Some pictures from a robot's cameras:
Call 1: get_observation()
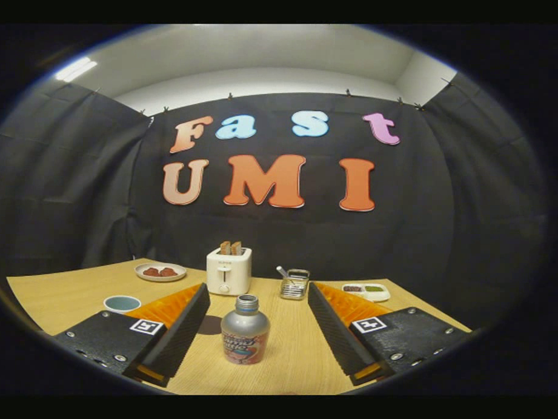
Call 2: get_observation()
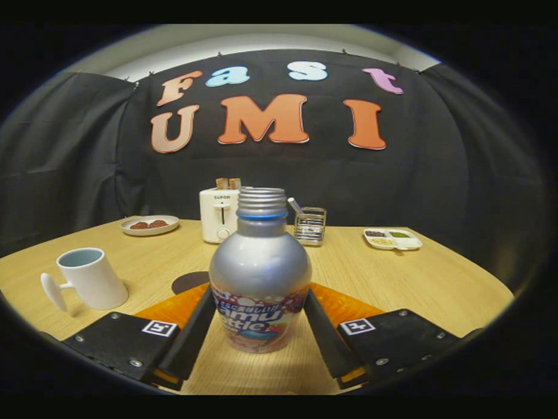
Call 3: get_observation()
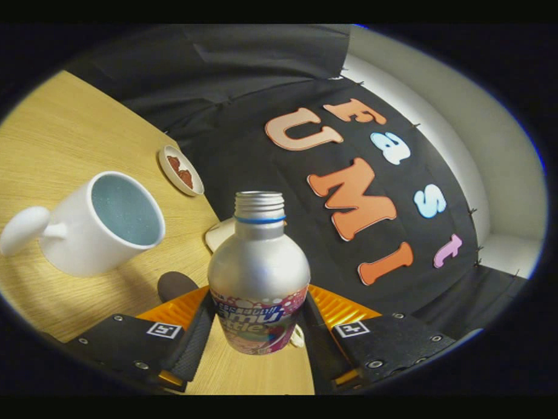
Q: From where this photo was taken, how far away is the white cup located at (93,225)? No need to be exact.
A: roughly 7cm
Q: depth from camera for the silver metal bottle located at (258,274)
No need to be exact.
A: roughly 10cm
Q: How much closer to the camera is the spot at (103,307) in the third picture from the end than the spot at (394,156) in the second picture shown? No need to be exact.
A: 43cm
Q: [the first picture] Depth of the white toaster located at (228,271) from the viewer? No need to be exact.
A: roughly 54cm
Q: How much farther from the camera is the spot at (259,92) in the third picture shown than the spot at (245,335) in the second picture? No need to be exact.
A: 65cm
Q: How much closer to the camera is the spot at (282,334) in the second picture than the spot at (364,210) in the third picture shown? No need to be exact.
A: 59cm
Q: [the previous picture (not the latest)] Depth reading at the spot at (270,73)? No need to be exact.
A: roughly 67cm
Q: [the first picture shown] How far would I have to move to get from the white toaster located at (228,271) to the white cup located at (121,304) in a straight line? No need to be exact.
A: roughly 33cm
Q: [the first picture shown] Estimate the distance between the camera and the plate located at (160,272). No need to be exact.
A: roughly 66cm
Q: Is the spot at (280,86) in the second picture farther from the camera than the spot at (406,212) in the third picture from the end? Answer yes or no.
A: no
